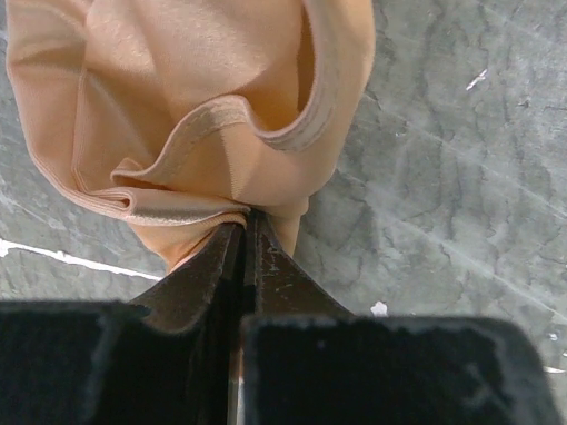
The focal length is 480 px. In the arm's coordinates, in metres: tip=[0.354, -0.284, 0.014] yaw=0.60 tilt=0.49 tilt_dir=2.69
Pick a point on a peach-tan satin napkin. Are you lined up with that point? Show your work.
Peach-tan satin napkin: at (187, 35)
Where the gripper would land: (257, 199)
Error right in the picture ≈ -0.011 m
Error up in the picture ≈ 0.058 m
Picture right, in the arm's axes = (cos(yaw), sin(yaw)) = (cos(0.60), sin(0.60)) = (0.825, 0.565)
Picture up, in the arm's axes = (-sin(yaw), cos(yaw)) = (-0.565, 0.825)
Move = error right × picture right + error up × picture up = -0.011 × (0.825, 0.565) + 0.058 × (-0.565, 0.825) = (-0.042, 0.042) m
Target = tip + move = (0.354, -0.284) + (-0.042, 0.042) = (0.312, -0.242) m
Distance to move = √((-0.042)² + 0.042²) = 0.059 m
Lined up (within 0.02 m)? 0.059 ≥ 0.02, so no
